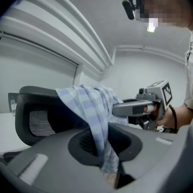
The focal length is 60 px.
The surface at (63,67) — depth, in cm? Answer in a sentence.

The range from the camera to the surface at (63,67) is 111 centimetres.

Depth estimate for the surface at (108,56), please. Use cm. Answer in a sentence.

The surface at (108,56) appears at a camera distance of 116 centimetres.

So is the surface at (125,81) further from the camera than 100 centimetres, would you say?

Yes.

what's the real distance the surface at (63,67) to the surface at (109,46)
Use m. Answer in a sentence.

The segment joining the surface at (63,67) and the surface at (109,46) has a length of 2.08 metres.

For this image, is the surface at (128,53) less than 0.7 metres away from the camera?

No.

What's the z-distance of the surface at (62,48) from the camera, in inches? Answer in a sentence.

Measured from the camera, the surface at (62,48) is 30 inches away.

